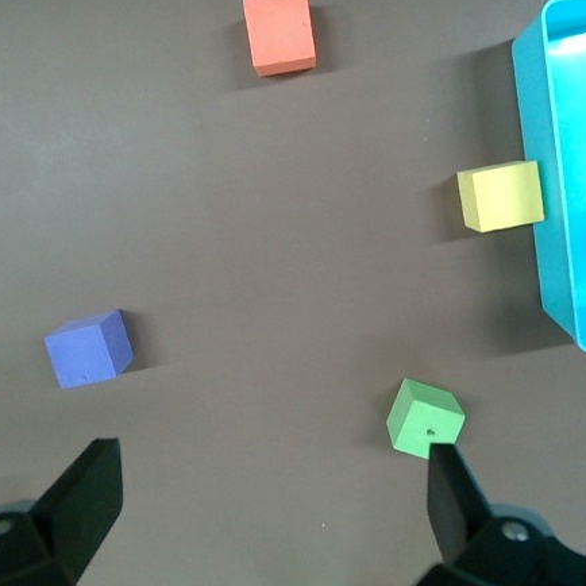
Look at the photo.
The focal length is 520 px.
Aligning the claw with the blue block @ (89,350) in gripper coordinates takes 9 inches left and 3 inches down.
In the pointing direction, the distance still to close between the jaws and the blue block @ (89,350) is 15 inches.
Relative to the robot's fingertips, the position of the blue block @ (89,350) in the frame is higher.
